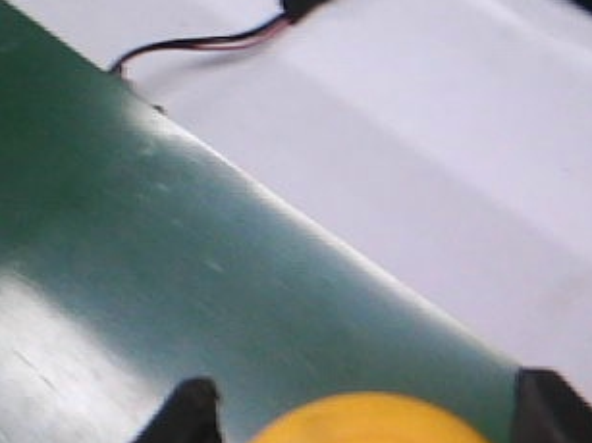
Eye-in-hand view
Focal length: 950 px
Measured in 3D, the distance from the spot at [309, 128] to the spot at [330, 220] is 4cm.
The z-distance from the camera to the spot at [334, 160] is 39cm.
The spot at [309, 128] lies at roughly 40cm from the camera.
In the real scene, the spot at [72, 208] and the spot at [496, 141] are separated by 18cm, point to point.
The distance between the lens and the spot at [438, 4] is 42cm.
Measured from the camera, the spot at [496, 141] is 39cm away.
